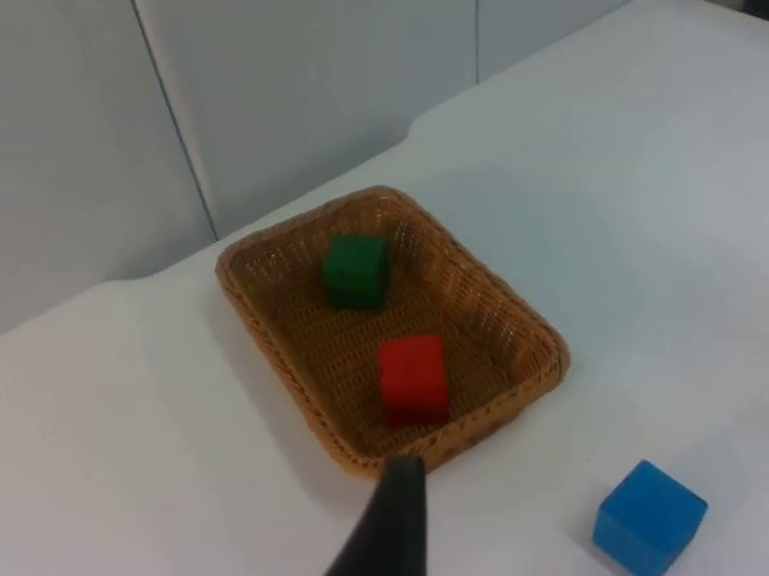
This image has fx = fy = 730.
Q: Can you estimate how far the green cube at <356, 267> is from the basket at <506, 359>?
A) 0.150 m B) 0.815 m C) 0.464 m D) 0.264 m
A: A
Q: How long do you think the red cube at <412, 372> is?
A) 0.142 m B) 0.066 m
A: B
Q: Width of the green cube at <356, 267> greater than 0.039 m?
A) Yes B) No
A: A
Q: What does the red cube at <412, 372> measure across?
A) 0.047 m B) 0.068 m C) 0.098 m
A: A
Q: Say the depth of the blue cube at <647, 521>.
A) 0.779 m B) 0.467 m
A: B
